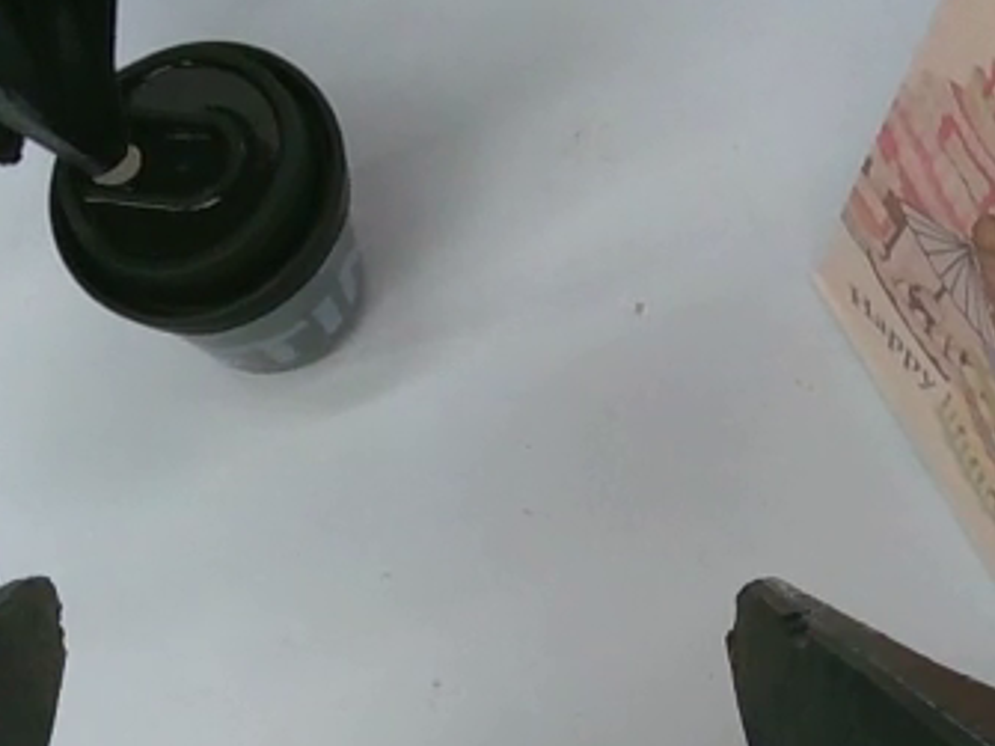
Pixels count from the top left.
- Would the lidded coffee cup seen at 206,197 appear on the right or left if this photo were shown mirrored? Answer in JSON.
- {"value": "right"}
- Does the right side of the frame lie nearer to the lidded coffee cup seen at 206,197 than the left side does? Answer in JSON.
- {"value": "no"}
